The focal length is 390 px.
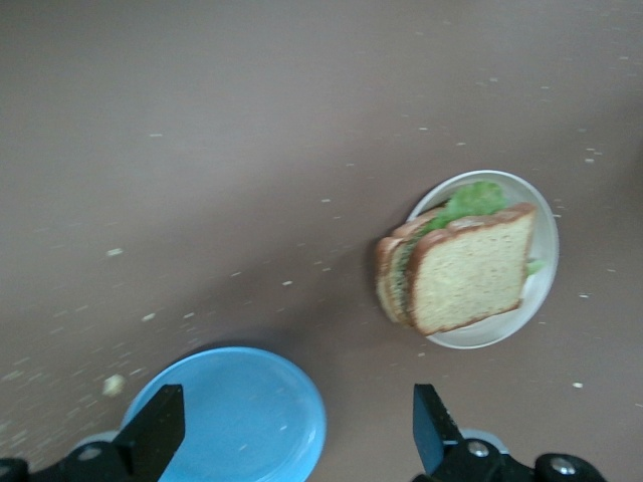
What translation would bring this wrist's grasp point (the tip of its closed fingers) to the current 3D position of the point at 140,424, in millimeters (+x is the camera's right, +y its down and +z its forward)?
(-46, -7, -46)

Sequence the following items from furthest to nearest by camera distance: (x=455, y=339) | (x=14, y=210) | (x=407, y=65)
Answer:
1. (x=455, y=339)
2. (x=407, y=65)
3. (x=14, y=210)

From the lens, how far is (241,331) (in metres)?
0.40

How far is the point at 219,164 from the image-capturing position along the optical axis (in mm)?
364

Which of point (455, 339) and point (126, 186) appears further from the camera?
point (455, 339)

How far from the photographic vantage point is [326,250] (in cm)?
40.3

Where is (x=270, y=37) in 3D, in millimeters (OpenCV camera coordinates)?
(-50, -191, 355)

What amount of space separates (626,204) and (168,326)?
55.6 centimetres

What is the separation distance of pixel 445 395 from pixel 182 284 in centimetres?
33.2

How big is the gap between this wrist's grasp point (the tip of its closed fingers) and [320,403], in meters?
0.26

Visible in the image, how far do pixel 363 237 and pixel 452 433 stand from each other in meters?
0.30

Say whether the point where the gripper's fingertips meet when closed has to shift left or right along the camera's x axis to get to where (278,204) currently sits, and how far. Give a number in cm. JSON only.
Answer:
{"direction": "left", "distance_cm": 3.5}

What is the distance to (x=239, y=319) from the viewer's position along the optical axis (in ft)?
1.29

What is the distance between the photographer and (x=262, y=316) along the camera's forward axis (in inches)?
15.70

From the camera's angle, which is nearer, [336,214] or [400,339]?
[336,214]

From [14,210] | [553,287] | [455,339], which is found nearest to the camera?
[14,210]

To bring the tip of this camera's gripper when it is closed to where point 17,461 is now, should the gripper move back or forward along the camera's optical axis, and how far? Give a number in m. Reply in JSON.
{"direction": "back", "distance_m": 0.064}

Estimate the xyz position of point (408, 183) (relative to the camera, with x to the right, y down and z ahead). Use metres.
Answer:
(0.088, -0.066, 0.412)

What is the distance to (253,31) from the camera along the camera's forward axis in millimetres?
351

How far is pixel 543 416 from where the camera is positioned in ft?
1.68

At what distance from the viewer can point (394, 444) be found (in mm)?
465

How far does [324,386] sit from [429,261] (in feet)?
0.63

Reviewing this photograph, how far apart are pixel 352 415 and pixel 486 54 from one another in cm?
42.1

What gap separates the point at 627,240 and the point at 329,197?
1.305ft

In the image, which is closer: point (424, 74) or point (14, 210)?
point (14, 210)

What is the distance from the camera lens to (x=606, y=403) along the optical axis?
53.4 centimetres

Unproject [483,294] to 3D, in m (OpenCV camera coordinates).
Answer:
(0.157, 0.049, 0.383)
